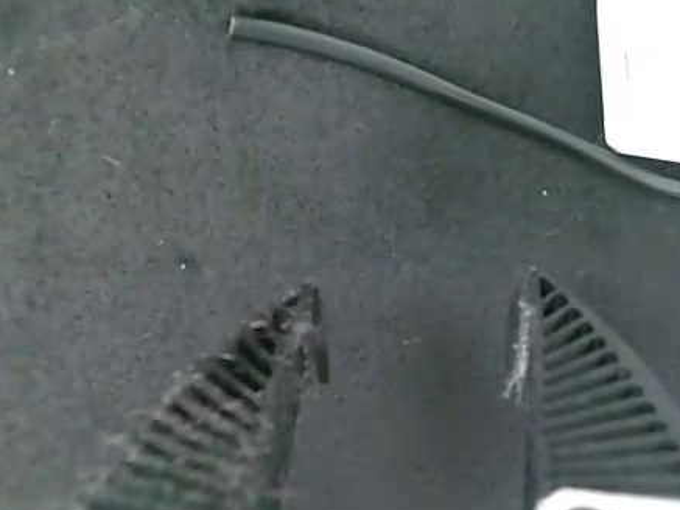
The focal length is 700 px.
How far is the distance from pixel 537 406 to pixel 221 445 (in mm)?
42

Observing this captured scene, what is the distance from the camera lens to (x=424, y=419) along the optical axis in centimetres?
17.9

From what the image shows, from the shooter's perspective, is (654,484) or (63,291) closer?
(654,484)

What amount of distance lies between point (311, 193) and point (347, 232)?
1.2 cm

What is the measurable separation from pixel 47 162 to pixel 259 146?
4.3 cm

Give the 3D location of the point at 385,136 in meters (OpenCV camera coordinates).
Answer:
(0.010, -0.027, 0.156)

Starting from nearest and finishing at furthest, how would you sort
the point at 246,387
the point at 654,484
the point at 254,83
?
the point at 654,484, the point at 246,387, the point at 254,83

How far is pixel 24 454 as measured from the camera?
17.0 cm

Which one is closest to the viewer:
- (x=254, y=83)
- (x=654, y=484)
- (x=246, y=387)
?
(x=654, y=484)

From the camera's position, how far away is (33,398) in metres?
0.166

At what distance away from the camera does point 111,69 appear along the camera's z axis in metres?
0.146

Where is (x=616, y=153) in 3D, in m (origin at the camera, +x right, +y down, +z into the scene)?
(0.065, -0.024, 0.162)

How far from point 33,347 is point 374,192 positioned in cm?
8.3

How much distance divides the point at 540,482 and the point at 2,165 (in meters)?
0.123

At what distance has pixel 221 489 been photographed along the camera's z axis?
8.9 centimetres

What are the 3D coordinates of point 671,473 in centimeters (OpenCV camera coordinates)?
(4.0, 2.6, 8.5)

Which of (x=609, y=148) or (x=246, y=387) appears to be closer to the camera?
(x=246, y=387)

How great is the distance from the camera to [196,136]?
0.152 metres

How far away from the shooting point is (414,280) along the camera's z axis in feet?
0.549

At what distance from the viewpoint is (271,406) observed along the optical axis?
3.99 inches

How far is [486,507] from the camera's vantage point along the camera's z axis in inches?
7.43

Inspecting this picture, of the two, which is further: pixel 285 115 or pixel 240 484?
pixel 285 115

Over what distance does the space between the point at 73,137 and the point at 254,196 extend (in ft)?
0.127
